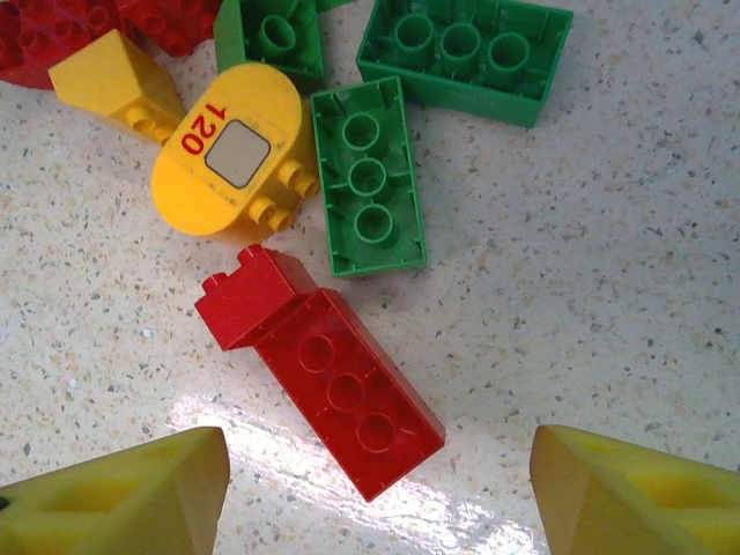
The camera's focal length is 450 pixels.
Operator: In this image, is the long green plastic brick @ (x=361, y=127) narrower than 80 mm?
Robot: Yes
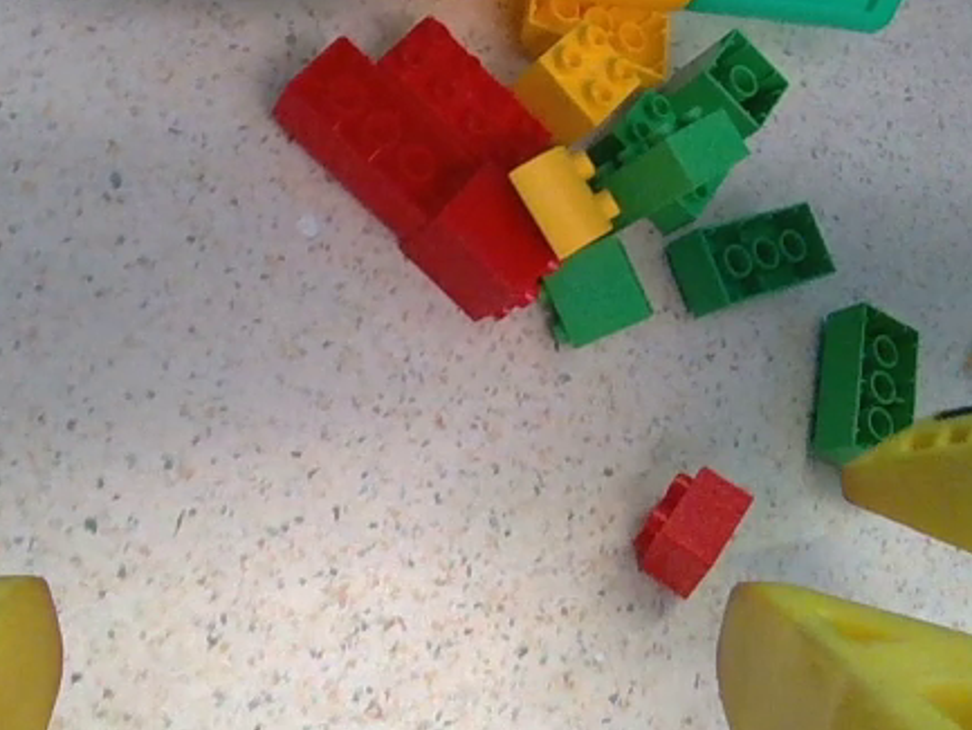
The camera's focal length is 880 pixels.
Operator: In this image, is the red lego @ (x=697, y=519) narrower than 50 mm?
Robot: Yes
